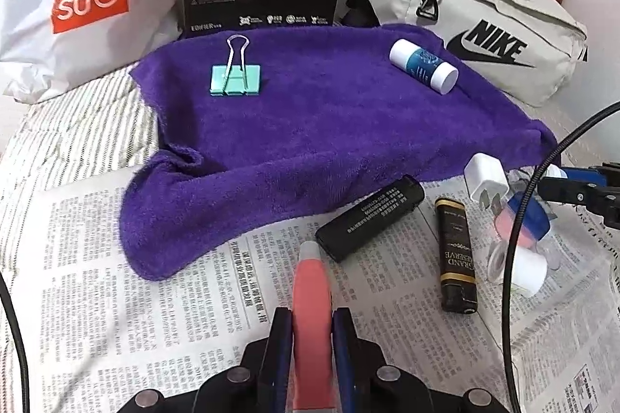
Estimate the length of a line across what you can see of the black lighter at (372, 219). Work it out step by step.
Real size ~ 2.2 cm
Edges: (360, 202), (381, 232)
Apparent size = sqrt((381 - 360)**2 + (232 - 202)**2) = 37 px
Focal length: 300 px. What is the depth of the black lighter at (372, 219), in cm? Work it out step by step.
Distance from the camera = focal length * real size / apparent size = 300 * 2.2 / 37 = 17.8 cm
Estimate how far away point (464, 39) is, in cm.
29.8
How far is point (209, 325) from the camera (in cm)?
13.5
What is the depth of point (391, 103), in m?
0.25
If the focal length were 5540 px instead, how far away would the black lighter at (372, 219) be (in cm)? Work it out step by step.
Distance from the camera = focal length * real size / apparent size = 5540 * 2.2 / 37 = 329.4 cm
